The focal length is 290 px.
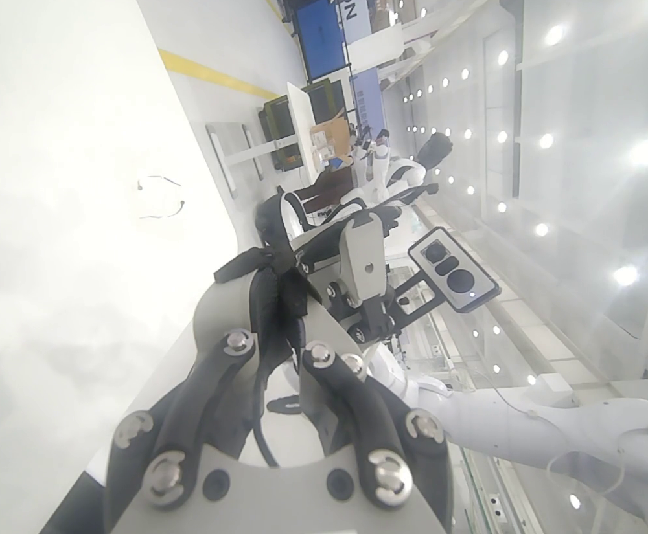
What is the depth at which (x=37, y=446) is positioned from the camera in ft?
0.575

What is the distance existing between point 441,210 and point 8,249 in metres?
8.470

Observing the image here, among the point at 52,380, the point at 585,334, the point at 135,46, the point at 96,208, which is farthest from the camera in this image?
the point at 585,334

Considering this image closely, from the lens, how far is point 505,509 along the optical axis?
5521 mm

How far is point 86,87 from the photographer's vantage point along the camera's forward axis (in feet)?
0.932

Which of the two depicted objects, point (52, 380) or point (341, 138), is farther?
point (341, 138)

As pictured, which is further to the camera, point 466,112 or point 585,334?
point 466,112

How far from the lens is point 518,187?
6553 mm

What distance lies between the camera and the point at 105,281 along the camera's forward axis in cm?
25.8

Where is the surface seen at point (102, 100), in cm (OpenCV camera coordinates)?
(-25.0, -18.7, 30.1)

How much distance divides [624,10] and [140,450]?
23.615 feet

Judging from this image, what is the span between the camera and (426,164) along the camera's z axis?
7.858 ft

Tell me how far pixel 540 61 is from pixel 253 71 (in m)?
5.418

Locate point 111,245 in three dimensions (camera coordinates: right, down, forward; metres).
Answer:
(-0.221, -0.022, 0.272)

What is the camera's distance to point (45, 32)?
25.0 cm

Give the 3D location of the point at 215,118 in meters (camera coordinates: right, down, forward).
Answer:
(-0.773, -1.033, 1.977)

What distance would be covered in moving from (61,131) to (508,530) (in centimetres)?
779.4

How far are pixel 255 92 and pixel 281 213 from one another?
1.592 m

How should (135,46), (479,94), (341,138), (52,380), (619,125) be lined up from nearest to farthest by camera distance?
(52,380), (135,46), (341,138), (619,125), (479,94)

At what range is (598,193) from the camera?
539.0 cm

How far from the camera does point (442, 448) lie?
72mm

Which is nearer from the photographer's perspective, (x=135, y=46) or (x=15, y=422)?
(x=15, y=422)

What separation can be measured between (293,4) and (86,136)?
681.1 centimetres
